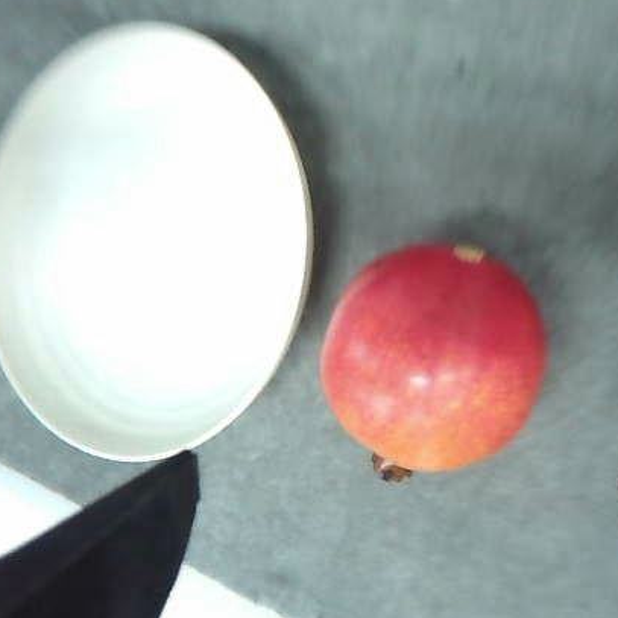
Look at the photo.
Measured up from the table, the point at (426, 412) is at seven centimetres.
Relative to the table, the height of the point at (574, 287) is zero centimetres.
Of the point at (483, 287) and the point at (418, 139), the point at (483, 287) is higher.
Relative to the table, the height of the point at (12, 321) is two centimetres.
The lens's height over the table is twenty-seven centimetres.
